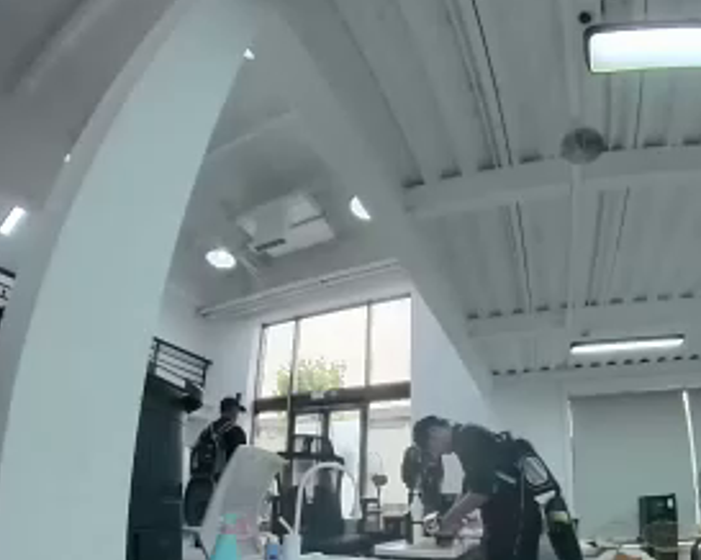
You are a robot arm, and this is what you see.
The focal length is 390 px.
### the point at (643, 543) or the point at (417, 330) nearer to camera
point at (643, 543)

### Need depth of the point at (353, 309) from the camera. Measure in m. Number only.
7.13

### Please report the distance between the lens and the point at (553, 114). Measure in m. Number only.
2.00

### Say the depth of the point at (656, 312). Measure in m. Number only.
3.23

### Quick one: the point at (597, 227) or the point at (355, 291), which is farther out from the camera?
point at (355, 291)

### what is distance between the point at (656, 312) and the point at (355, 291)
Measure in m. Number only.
4.72

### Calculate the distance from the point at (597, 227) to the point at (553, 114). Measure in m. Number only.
1.04

